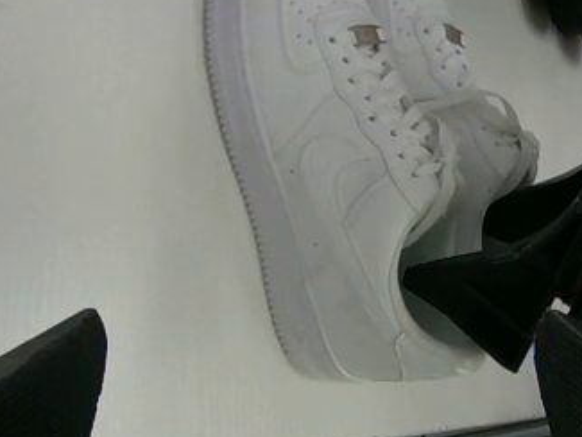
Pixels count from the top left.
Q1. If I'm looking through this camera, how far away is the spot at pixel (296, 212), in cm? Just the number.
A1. 39.0

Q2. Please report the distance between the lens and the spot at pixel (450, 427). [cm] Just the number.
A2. 53.0

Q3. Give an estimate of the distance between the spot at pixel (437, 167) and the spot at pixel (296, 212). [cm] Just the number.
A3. 8.1

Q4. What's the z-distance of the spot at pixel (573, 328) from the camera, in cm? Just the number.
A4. 12.9

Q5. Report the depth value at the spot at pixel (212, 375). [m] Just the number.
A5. 0.387

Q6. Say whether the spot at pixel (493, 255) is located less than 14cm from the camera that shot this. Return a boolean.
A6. False

